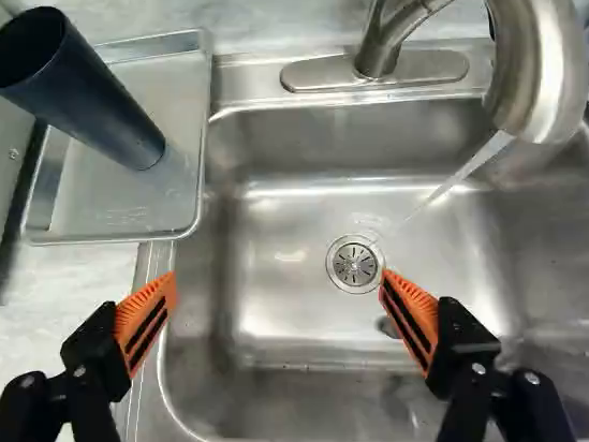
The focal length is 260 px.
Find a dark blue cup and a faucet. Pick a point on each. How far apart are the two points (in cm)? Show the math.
Dark blue cup: pixel (84, 94), depth ≈ 22.8 cm
Faucet: pixel (538, 46), depth ≈ 12.7 cm
Offset across the image ≈ 30.7 cm
Depth offset = 22.8 - 12.7 = 10.1 cm
Distance = √(offset across the image² + depth offset²) = √(30.7² + 10.1²) = 32.3 cm
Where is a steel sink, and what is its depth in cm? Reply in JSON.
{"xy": [278, 352], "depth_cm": 44.9}
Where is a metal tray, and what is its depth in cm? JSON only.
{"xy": [126, 224], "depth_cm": 33.0}
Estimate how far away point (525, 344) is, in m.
0.39
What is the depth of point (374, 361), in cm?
43.4
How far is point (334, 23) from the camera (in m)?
0.38
